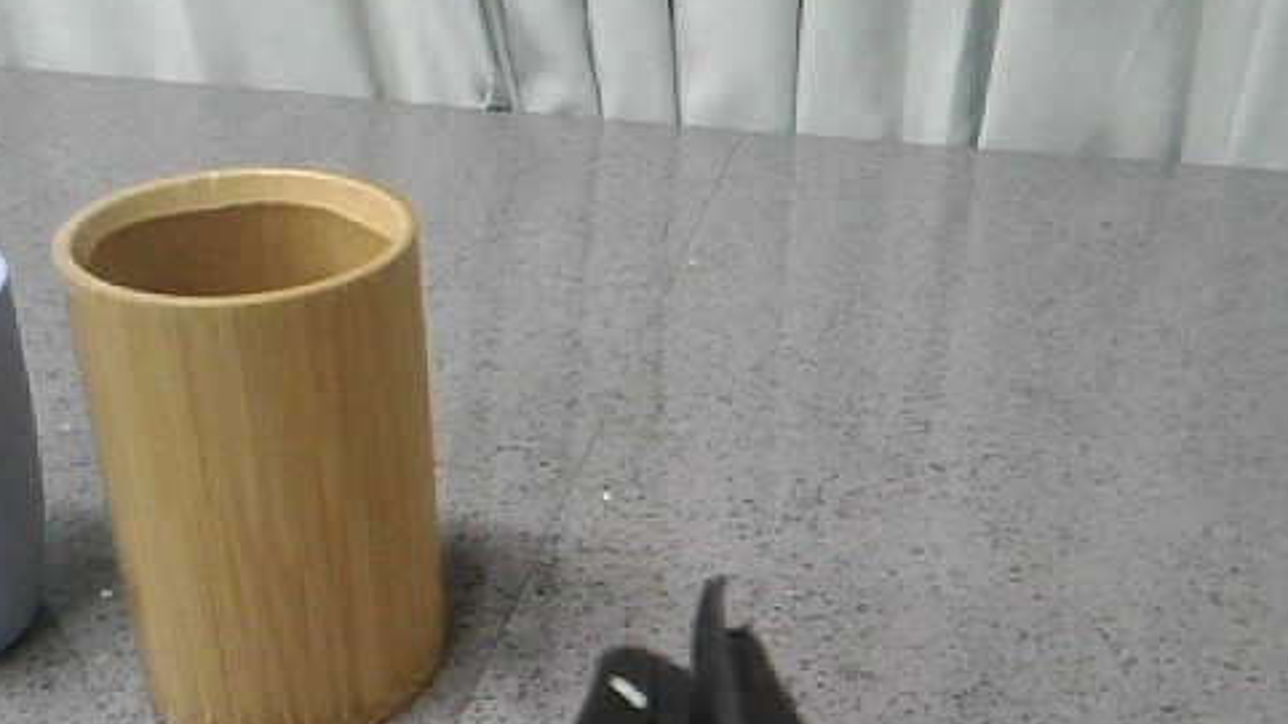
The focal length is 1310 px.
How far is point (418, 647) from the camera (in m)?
0.352
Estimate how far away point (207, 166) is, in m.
0.719
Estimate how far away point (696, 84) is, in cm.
78.8
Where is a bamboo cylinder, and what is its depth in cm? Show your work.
Pixel: (289, 506)
Opposite edges: (108, 490), (430, 426)
Size in pixels = sqrt((430 - 108)^2 + (490 - 426)^2) = 328 px
Actual size: about 7.6 cm
Depth = focal length * actual size / size in pixels = 1310 * 7.6 / 328 = 30.4 cm
